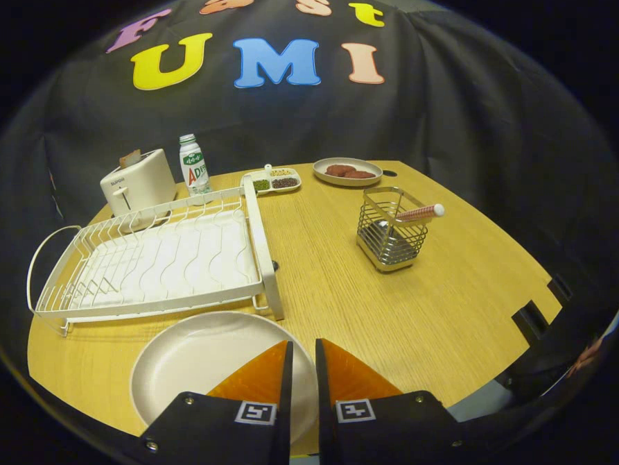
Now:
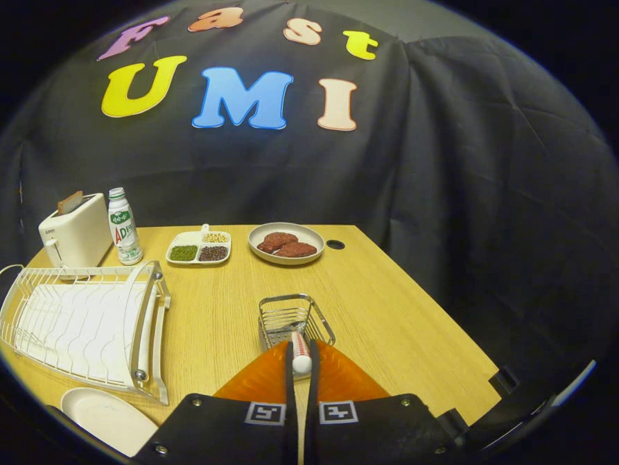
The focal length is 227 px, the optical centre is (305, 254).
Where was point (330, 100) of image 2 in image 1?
[356, 60]
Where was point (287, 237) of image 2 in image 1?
[346, 167]
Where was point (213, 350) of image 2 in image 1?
[316, 250]
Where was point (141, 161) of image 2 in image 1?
[186, 122]
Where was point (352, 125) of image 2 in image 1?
[380, 79]
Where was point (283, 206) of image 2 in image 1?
[330, 150]
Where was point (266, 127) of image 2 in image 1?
[304, 83]
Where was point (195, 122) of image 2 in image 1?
[237, 83]
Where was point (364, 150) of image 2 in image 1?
[395, 100]
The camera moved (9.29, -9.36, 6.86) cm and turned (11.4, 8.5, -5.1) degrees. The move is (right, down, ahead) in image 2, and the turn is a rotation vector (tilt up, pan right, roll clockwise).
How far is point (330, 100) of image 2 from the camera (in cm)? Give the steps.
Match in image 1: (356, 60)
Lens distortion: too large to triangulate
Depth by eye ≈ 72.2 cm
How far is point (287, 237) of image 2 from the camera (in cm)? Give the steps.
Match in image 1: (346, 167)
Lens distortion: too large to triangulate
Depth by eye ≈ 57.2 cm
